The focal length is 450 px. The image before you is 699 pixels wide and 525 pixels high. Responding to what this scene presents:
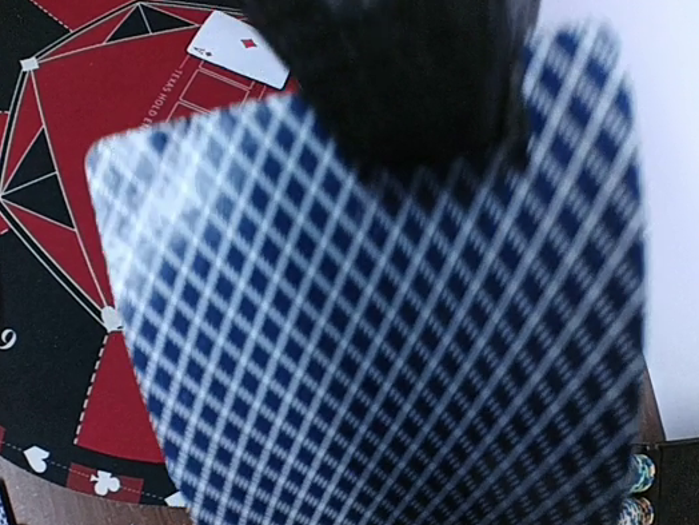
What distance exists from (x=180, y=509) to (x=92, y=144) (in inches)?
9.12

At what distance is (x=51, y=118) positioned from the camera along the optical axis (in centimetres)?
25.2

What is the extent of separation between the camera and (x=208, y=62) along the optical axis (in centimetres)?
32.3

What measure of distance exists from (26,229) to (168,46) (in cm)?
18.1

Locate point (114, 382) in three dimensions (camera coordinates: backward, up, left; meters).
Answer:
(-0.224, -0.067, 0.132)

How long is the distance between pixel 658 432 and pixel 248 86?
57.5cm

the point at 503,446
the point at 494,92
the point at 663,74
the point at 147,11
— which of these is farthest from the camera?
the point at 663,74

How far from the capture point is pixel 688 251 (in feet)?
1.356

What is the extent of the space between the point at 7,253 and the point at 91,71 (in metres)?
0.146

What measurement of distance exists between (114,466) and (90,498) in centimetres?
2.5

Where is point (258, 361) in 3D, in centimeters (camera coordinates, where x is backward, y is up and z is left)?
(-5.0, -1.1, 1.0)

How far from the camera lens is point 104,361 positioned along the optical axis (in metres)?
0.226

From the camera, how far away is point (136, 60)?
11.63 inches

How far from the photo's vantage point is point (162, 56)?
306 millimetres

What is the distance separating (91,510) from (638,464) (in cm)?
43.5

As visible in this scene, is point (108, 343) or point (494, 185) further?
point (108, 343)

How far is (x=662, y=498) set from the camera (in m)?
0.332

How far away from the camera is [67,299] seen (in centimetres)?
22.6

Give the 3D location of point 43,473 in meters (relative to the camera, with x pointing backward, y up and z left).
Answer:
(-0.188, -0.113, 0.167)

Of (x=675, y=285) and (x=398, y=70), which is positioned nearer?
(x=398, y=70)

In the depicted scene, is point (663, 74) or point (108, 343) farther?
point (663, 74)

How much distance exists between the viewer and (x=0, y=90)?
23.9 cm

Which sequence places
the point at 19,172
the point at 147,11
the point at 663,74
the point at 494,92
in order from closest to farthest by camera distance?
the point at 494,92, the point at 19,172, the point at 147,11, the point at 663,74
